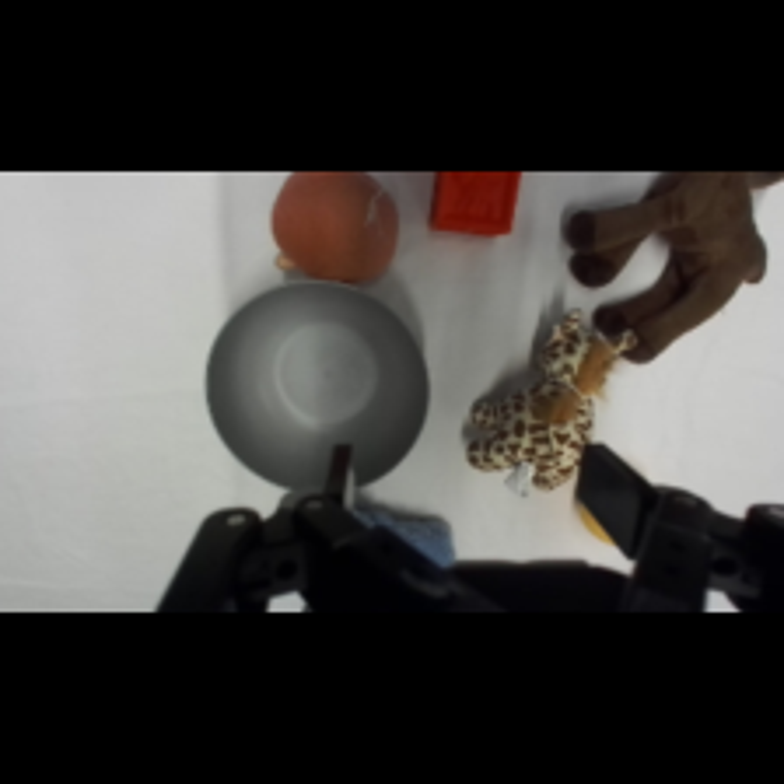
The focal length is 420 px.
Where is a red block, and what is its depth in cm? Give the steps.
Position in the image: (474, 201)
Edge pixels: (432, 204), (516, 204)
Size in the image = 516 - 432 = 84 px
Real size ~ 6.0 cm
Depth = focal length * real size / size in the image = 420 * 6.0 / 84 = 30.0 cm
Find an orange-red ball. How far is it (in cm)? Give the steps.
Position in the image: (334, 222)
Edge pixels: (274, 227), (397, 227)
Size in the image = 397 - 274 = 123 px
Real size ~ 8.5 cm
Depth = focal length * real size / size in the image = 420 * 8.5 / 123 = 29.0 cm
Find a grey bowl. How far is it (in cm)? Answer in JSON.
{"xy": [316, 376], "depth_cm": 38.0}
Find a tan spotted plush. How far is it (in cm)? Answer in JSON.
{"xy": [533, 411], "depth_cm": 32.9}
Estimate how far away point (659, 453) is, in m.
0.41
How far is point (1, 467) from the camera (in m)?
0.41
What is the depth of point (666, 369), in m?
0.39
